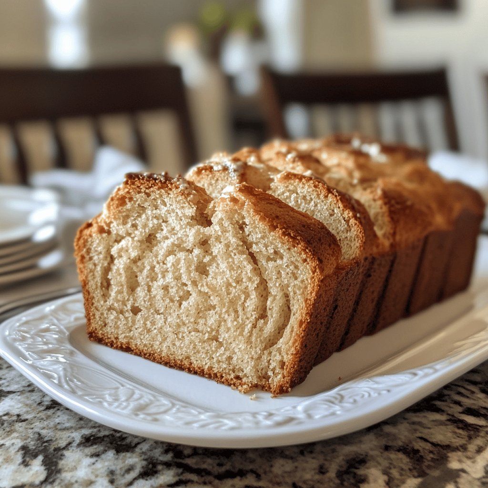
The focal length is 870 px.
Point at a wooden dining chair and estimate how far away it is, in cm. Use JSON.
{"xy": [364, 106], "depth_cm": 196.2}
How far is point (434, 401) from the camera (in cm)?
95.0
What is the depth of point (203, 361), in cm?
100.4
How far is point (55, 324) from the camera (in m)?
1.044
